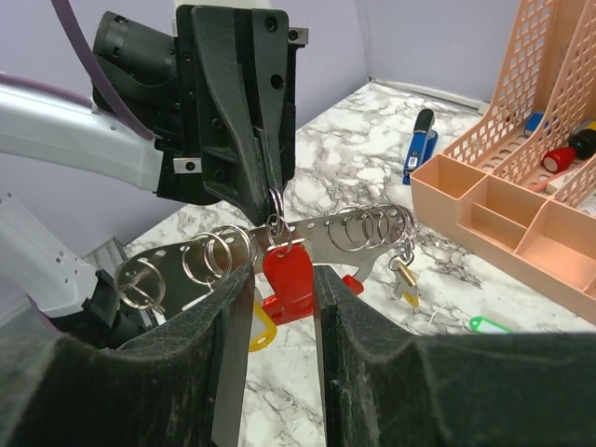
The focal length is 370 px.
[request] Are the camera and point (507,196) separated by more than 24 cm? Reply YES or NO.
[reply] YES.
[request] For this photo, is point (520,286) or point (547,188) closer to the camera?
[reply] Point (520,286).
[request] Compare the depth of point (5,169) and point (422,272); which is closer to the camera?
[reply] Point (422,272).
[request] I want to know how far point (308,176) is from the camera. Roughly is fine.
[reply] Around 73 cm.
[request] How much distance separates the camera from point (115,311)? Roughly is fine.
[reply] Around 50 cm.
